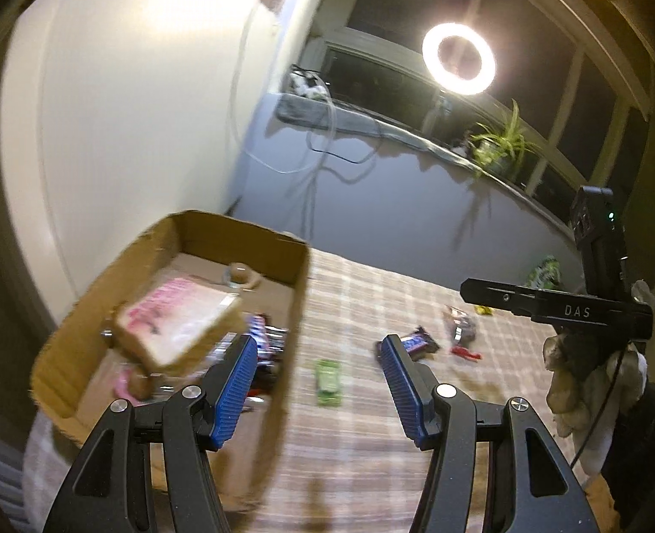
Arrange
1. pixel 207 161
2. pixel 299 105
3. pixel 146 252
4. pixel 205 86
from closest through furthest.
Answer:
1. pixel 146 252
2. pixel 205 86
3. pixel 207 161
4. pixel 299 105

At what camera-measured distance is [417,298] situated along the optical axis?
0.374 m

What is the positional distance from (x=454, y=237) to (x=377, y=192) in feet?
0.998

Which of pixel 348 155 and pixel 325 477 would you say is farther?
pixel 348 155

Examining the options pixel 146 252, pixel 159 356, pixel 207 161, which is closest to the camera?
pixel 159 356

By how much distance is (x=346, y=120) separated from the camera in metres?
0.613

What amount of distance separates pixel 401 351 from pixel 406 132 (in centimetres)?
68.1

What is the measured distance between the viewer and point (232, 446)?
0.149 m

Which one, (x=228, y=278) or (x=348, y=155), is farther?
(x=348, y=155)

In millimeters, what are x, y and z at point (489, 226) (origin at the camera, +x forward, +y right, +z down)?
(760, 544, -138)

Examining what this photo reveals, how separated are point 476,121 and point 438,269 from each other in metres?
1.007

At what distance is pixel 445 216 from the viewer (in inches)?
29.73

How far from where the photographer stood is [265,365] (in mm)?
190

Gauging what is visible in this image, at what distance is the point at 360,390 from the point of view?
0.227 meters

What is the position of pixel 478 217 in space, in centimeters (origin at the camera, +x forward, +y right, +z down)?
(74.8, 49.0, -16.0)

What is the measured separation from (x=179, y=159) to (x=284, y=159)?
1.333 ft

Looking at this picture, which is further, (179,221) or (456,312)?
(456,312)

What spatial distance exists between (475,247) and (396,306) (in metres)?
0.637

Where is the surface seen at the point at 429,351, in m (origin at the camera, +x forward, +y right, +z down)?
(0.281, 0.120, 0.099)

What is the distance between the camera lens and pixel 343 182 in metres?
0.716

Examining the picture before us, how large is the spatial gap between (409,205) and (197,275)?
0.643 meters

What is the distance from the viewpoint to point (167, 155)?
279 millimetres

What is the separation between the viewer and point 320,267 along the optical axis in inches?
14.09
